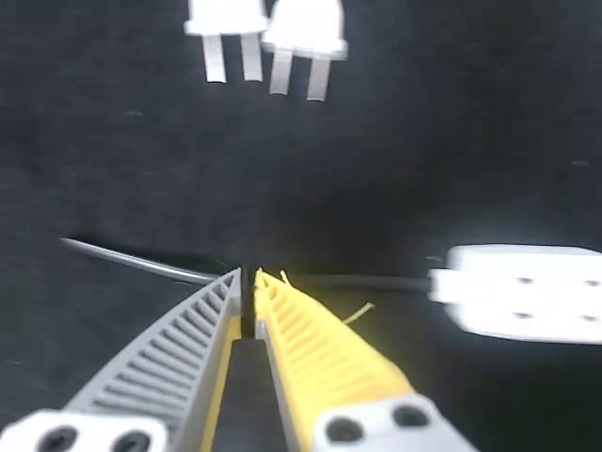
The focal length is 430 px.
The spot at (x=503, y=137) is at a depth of 15.0 cm.
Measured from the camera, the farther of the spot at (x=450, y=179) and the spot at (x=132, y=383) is the spot at (x=450, y=179).
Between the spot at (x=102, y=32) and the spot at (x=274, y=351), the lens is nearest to the spot at (x=274, y=351).
